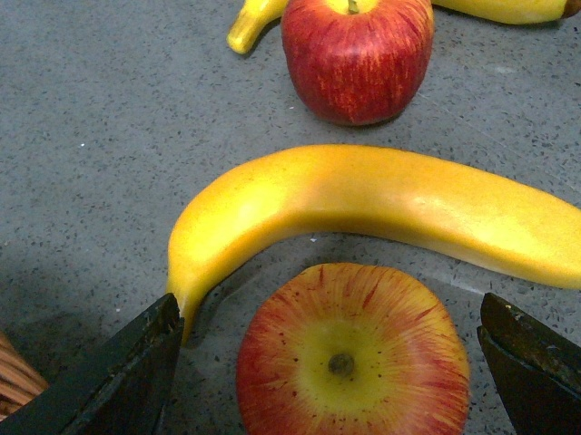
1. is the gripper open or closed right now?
The gripper is open.
2. For point (260, 387) and point (341, 194), whose distance to the camera is larger?
point (341, 194)
3. Find the distance between the red apple @ (352, 362) and the camera.
approximately 3.8 inches
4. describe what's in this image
A wrist camera view of red and yellow apples and yellow bananas on a speckled grey surface, with dark gripper fingers at the lower left and right and part of a brown object at the left edge.
5. I'd like the distance from the camera to point (415, 421).
approximately 3.4 inches
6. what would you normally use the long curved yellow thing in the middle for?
Eating, or display if it's fake
